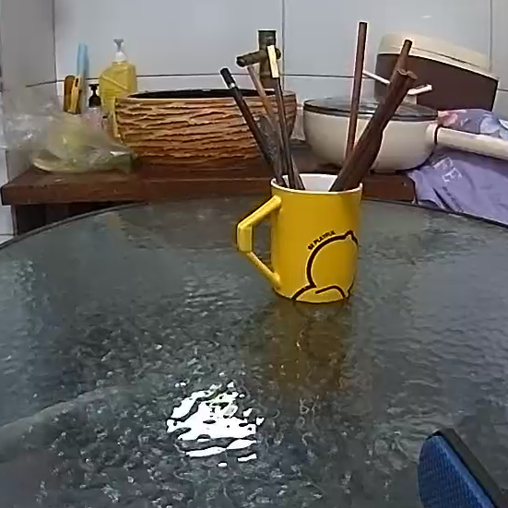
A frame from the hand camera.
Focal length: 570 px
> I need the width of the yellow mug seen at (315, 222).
approx. 11.1 cm
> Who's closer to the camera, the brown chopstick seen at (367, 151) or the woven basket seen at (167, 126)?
the brown chopstick
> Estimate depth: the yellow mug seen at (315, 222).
approx. 48.6 cm
